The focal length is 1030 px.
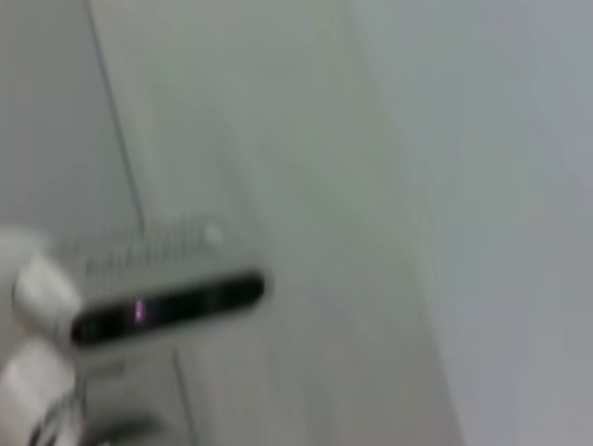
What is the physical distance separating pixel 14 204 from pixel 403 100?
0.99 metres

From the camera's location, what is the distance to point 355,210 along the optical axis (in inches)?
44.42

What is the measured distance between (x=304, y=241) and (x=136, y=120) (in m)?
0.55

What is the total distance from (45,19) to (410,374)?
96.4 cm

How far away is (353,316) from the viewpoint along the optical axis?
118.7 cm

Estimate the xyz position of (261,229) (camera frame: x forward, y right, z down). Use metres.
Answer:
(1.355, -0.046, 0.008)

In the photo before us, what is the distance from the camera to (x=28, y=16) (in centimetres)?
172.1

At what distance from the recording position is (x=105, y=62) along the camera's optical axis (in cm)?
177.3

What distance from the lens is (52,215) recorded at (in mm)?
1730

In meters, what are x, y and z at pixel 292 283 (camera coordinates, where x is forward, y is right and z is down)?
(1.313, -0.005, 0.077)

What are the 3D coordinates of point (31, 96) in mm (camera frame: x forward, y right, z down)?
(1717, -436, -208)

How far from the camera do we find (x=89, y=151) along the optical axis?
1746 millimetres

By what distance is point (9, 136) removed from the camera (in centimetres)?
170.6

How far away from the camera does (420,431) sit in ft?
3.65

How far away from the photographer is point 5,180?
170.5 centimetres

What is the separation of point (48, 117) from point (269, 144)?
0.59m
